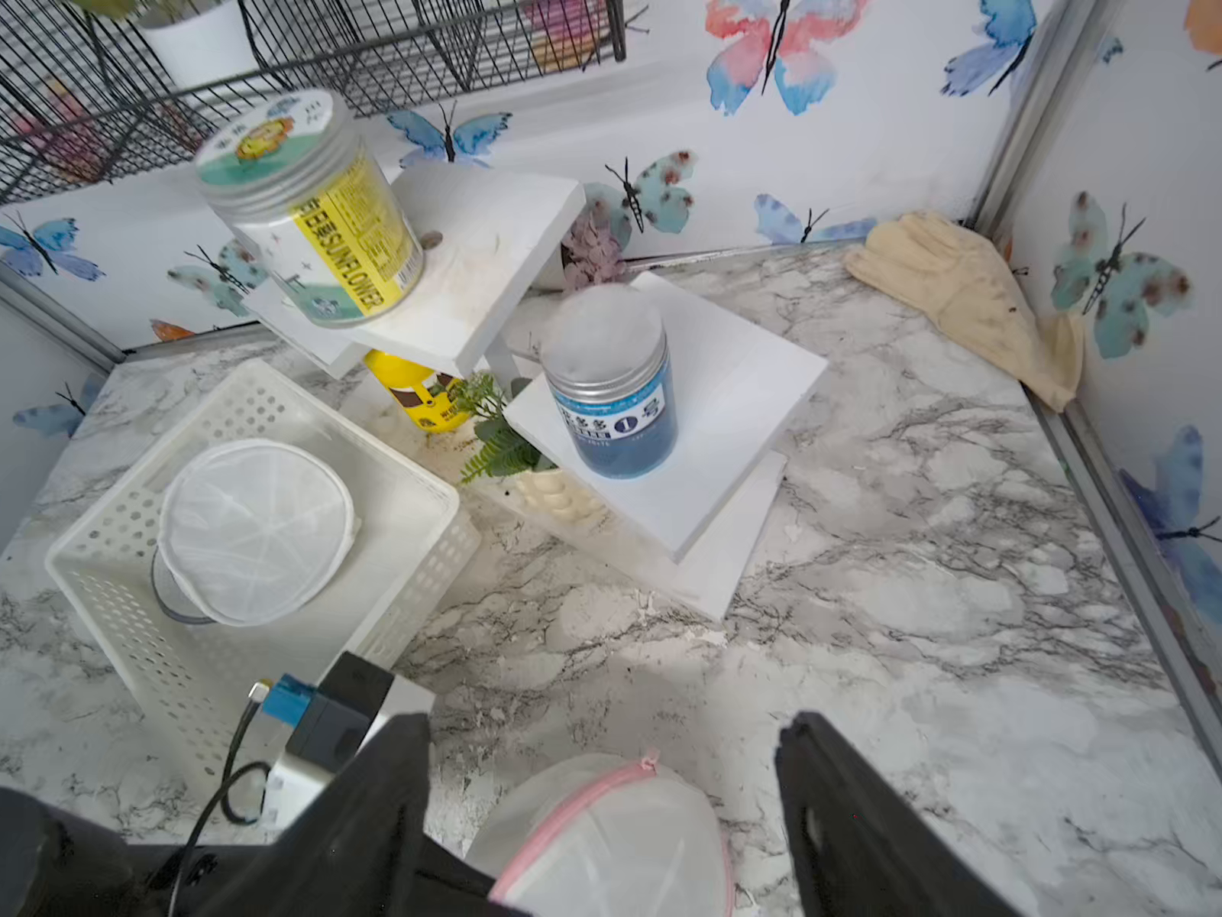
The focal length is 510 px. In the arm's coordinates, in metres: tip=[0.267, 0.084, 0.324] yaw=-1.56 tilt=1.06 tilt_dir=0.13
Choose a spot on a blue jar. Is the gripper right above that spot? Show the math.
Blue jar: pixel (604, 354)
Where the gripper would land: (681, 802)
Gap right in the picture ≈ -0.010 m
Gap up in the picture ≈ 0.160 m
Picture right, in the arm's axes = (cos(yaw), sin(yaw)) = (cos(-1.56), sin(-1.56)) = (0.011, -1.000)
Picture up, in the arm's axes = (-sin(yaw), cos(yaw)) = (1.000, 0.011)
Move = gap right · picture right + gap up · picture up = -0.010 · (0.011, -1.000) + 0.160 · (1.000, 0.011) = (0.160, 0.012) m
Goal = tip + move = (0.267, 0.084) + (0.160, 0.012) = (0.427, 0.096) m
Distance to move = √(0.160² + 0.012²) = 0.160 m
Lined up (within 0.02 m)? 0.160 ≥ 0.02, so no
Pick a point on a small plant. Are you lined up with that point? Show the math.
Small plant: pixel (507, 456)
Where the gripper would land: (681, 802)
Gap right in the picture ≈ -0.102 m
Gap up in the picture ≈ 0.194 m
Picture right, in the arm's axes = (cos(yaw), sin(yaw)) = (cos(-1.56), sin(-1.56)) = (0.011, -1.000)
Picture up, in the arm's axes = (-sin(yaw), cos(yaw)) = (1.000, 0.011)
Move = gap right · picture right + gap up · picture up = -0.102 · (0.011, -1.000) + 0.194 · (1.000, 0.011) = (0.193, 0.104) m
Goal = tip + move = (0.267, 0.084) + (0.193, 0.104) = (0.460, 0.188) m
Distance to move = √(0.193² + 0.104²) = 0.219 m
Lined up (within 0.02 m)? 0.219 ≥ 0.02, so no
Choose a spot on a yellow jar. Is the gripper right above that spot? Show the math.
Yellow jar: pixel (421, 390)
Where the gripper would land: (681, 802)
Gap right in the picture ≈ -0.211 m
Gap up in the picture ≈ 0.299 m
Picture right, in the arm's axes = (cos(yaw), sin(yaw)) = (cos(-1.56), sin(-1.56)) = (0.011, -1.000)
Picture up, in the arm's axes = (-sin(yaw), cos(yaw)) = (1.000, 0.011)
Move = gap right · picture right + gap up · picture up = -0.211 · (0.011, -1.000) + 0.299 · (1.000, 0.011) = (0.297, 0.214) m
Goal = tip + move = (0.267, 0.084) + (0.297, 0.214) = (0.564, 0.298) m
Distance to move = √(0.297² + 0.214²) = 0.366 m
Lined up (within 0.02 m)? 0.366 ≥ 0.02, so no
